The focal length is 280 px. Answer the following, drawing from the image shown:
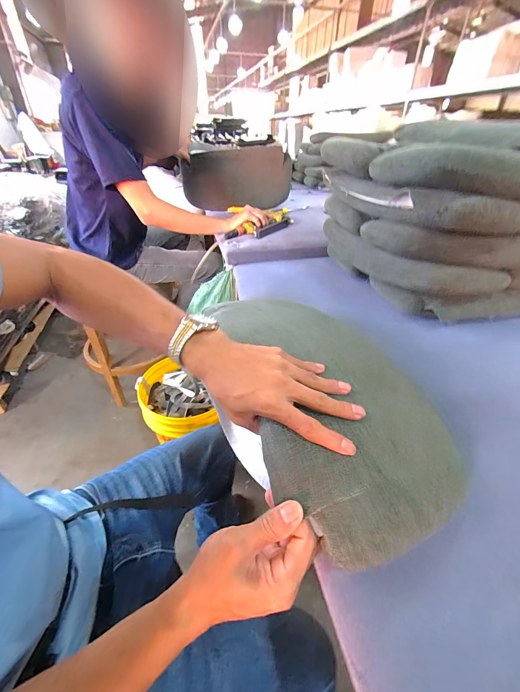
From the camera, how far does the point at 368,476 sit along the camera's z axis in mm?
257

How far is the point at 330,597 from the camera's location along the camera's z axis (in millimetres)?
255

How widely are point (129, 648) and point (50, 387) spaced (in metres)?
1.589

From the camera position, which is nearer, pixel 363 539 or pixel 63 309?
pixel 363 539

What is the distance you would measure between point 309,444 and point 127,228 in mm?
974

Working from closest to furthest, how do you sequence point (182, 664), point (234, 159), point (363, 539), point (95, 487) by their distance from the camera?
point (363, 539) < point (182, 664) < point (95, 487) < point (234, 159)

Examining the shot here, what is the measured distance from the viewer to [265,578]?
22.2 centimetres

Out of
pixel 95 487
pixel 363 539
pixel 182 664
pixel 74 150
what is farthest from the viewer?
pixel 74 150

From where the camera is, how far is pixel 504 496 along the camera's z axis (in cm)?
29.9

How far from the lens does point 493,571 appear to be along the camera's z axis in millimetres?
254

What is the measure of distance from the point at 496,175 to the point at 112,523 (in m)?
0.764

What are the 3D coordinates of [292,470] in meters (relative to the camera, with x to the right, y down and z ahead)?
(0.029, 0.113, 0.259)

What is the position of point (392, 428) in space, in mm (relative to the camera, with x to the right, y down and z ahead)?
(140, 88, 302)

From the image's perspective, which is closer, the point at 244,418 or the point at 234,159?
the point at 244,418

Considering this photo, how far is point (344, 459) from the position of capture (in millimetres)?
265

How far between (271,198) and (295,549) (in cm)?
140.0

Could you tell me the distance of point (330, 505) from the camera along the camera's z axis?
9.47 inches

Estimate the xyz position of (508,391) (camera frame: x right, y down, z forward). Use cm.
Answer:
(37.0, 6.7, 42.3)

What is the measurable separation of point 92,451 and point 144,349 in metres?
0.664

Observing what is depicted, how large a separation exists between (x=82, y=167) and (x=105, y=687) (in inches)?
40.99

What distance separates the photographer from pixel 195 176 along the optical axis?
1167 millimetres

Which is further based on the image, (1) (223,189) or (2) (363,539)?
(1) (223,189)

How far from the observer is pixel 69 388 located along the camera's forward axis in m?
1.465
